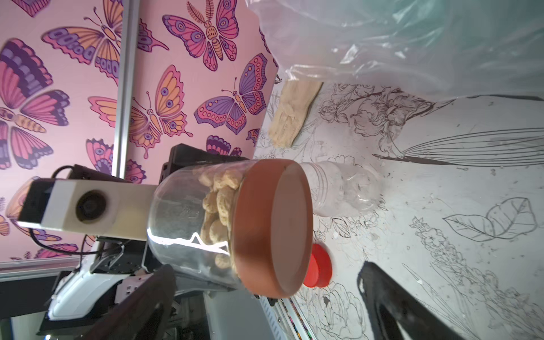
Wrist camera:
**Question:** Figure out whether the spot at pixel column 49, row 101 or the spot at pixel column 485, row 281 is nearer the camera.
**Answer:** the spot at pixel column 485, row 281

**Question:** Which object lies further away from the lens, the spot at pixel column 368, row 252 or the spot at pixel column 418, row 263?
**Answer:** the spot at pixel column 368, row 252

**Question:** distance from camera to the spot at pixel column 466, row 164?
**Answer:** 21.5 centimetres

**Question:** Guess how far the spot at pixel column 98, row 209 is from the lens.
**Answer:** 13.2 centimetres

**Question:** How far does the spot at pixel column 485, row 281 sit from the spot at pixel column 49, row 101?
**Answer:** 84.2 centimetres

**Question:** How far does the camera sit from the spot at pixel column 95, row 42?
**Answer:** 45.7 centimetres

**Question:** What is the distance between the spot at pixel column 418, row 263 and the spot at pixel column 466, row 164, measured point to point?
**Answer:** 12.4 centimetres

